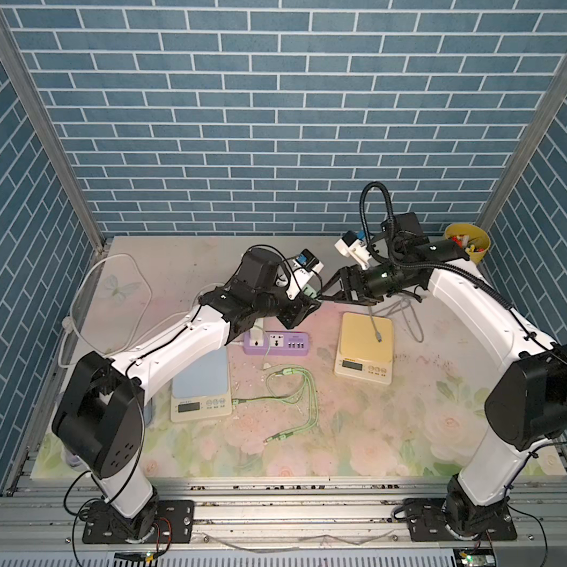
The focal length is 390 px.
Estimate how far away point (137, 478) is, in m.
0.59
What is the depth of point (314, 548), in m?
0.73
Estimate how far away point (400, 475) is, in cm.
81.2
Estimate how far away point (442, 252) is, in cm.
62.0
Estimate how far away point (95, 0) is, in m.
0.77
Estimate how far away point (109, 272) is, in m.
1.17
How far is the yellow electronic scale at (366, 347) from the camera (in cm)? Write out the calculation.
Endpoints: (339, 344), (393, 350)
True size ≈ 13.2 cm
Apparent size = √((393 − 339)² + (350 − 344)²) = 54 px
Depth = focal length × true size ÷ apparent size = 390 × 13.2 ÷ 54 = 95.3 cm
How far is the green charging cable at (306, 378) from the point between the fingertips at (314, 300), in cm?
21.4
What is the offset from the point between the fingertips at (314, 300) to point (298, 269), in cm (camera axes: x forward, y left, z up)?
-11.1, 4.0, 6.4
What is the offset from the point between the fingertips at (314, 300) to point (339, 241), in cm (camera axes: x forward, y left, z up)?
-3.8, -4.8, 12.2
